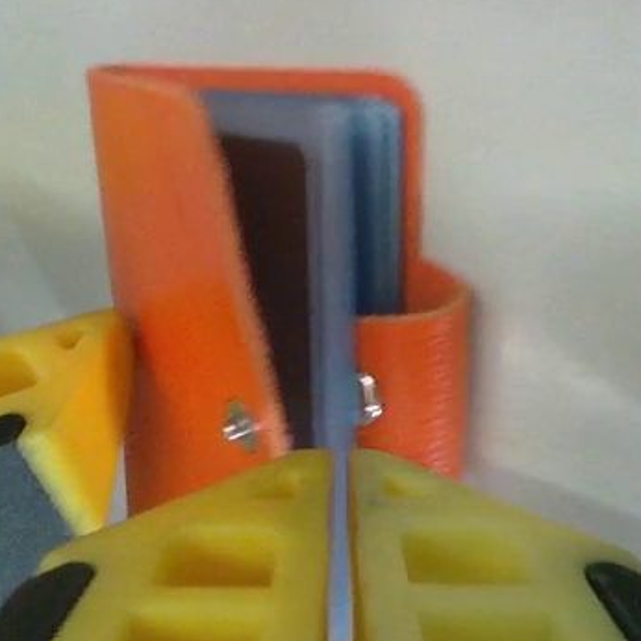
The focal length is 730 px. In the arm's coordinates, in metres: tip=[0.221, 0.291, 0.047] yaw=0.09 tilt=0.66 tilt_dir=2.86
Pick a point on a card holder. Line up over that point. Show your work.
Card holder: at (160, 243)
Where the gripper would land: (434, 408)
Offset right in the picture ≈ -0.053 m
Offset up in the picture ≈ 0.020 m
Picture right, in the arm's axes = (cos(yaw), sin(yaw)) = (cos(0.09), sin(0.09)) = (0.996, 0.090)
Picture up, in the arm's axes = (-sin(yaw), cos(yaw)) = (-0.090, 0.996)
Move = offset right × picture right + offset up × picture up = -0.053 × (0.996, 0.090) + 0.020 × (-0.090, 0.996) = (-0.055, 0.015) m
Target = tip + move = (0.221, 0.291) + (-0.055, 0.015) = (0.166, 0.306) m
Length of the move = √((-0.055)² + 0.015²) = 0.057 m
Lined up before the move (within 0.02 m)? 0.057 ≥ 0.02, so no
